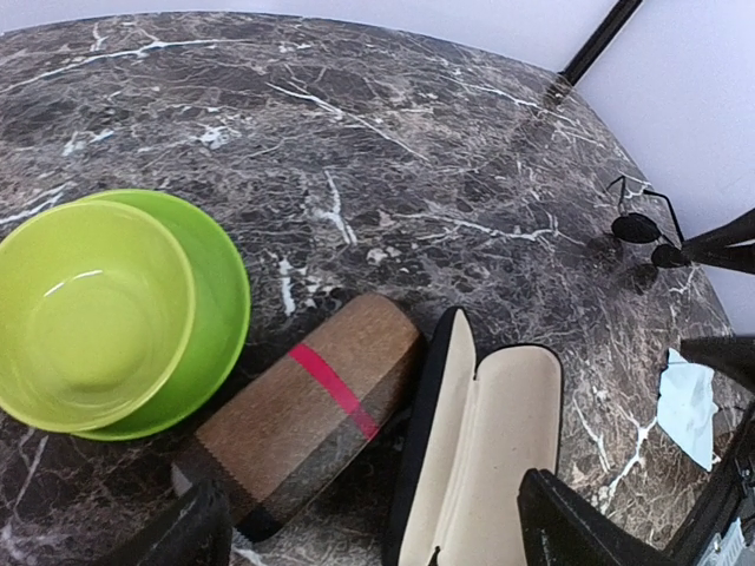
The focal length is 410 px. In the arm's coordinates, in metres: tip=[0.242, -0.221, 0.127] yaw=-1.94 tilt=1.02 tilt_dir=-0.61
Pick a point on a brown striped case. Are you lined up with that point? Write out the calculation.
Brown striped case: pixel (287, 435)
Spot straight below the gripper: (306, 503)
Error right in the image ≈ -0.011 m
Error up in the image ≈ 0.030 m
Image right, in the arm's axes = (cos(yaw), sin(yaw)) = (cos(-1.94), sin(-1.94)) = (-0.361, -0.933)
Image up, in the arm's axes = (-sin(yaw), cos(yaw)) = (0.933, -0.361)
Move = error right × image right + error up × image up = -0.011 × (-0.361, -0.933) + 0.030 × (0.933, -0.361) = (0.032, -0.001) m
Target = tip + move = (0.242, -0.221) + (0.032, -0.001) = (0.274, -0.222) m
Distance to move = √(0.032² + (-0.001)²) = 0.032 m
Lined up (within 0.02 m)? 0.032 ≥ 0.02, so no
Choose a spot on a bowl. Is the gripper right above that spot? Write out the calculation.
Bowl: pixel (98, 297)
Spot straight below the gripper: (306, 503)
Error right in the image ≈ -0.118 m
Error up in the image ≈ 0.089 m
Image right, in the arm's axes = (cos(yaw), sin(yaw)) = (cos(-1.94), sin(-1.94)) = (-0.361, -0.933)
Image up, in the arm's axes = (-sin(yaw), cos(yaw)) = (0.933, -0.361)
Move = error right × image right + error up × image up = -0.118 × (-0.361, -0.933) + 0.089 × (0.933, -0.361) = (0.126, 0.078) m
Target = tip + move = (0.242, -0.221) + (0.126, 0.078) = (0.368, -0.143) m
Distance to move = √(0.126² + 0.078²) = 0.148 m
Lined up (within 0.02 m)? 0.148 ≥ 0.02, so no
